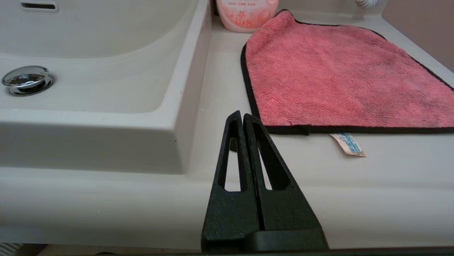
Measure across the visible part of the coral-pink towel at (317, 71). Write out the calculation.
Real size ~ 28.0 cm
Endpoints: (243, 71), (432, 71)
Apparent size = 432 - 243 = 189 px
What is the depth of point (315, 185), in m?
0.194
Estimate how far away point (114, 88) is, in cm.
34.7
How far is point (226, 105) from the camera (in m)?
0.268
